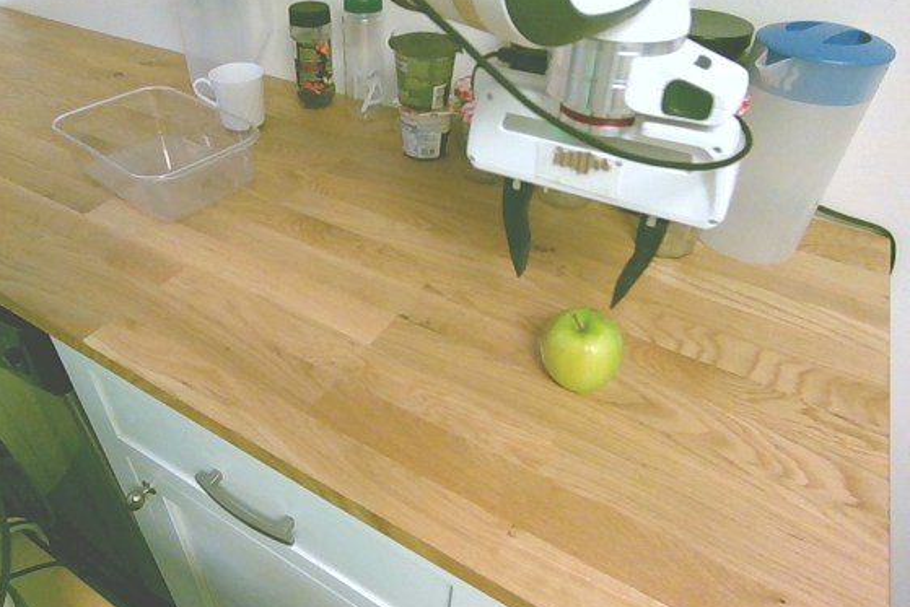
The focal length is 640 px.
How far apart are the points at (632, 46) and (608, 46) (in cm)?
1.4
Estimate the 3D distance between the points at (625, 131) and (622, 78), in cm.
4.9
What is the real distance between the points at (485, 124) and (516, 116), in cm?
2.7
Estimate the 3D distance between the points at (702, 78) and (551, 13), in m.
0.132
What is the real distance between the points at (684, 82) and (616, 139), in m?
0.067
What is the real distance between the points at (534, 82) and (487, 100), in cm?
3.9
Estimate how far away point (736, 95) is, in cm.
39.3
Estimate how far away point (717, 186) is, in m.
0.424
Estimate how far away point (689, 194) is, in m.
0.441
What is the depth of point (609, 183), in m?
0.470
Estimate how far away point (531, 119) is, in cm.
48.3
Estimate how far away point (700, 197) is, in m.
0.437
